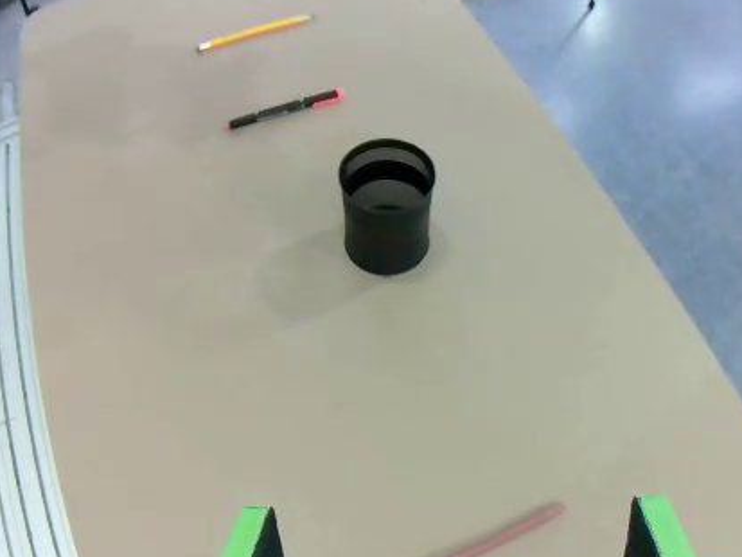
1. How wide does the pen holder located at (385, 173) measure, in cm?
Looks like 7 cm.
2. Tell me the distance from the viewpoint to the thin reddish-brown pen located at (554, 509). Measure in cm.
52 cm.
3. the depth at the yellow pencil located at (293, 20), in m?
It's about 0.76 m away.
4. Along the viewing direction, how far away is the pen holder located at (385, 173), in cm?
57 cm.
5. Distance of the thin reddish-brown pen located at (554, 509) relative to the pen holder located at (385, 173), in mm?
~325 mm
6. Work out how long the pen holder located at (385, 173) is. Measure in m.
Probably 0.12 m.
